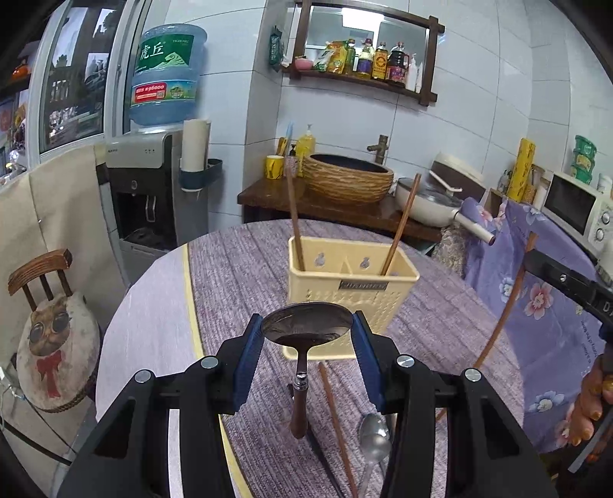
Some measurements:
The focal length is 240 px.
- Distance to the holder at (x=351, y=283) exceeds distance to the wood-handled spoon at (x=306, y=326) by how much? Don't use digits.
- five inches
- The spot at (x=240, y=244) — depth? Don't use digits.
- twenty-one inches
- Pick the nearer of the spot at (x=341, y=184) and the spot at (x=310, y=231).
- the spot at (x=310, y=231)
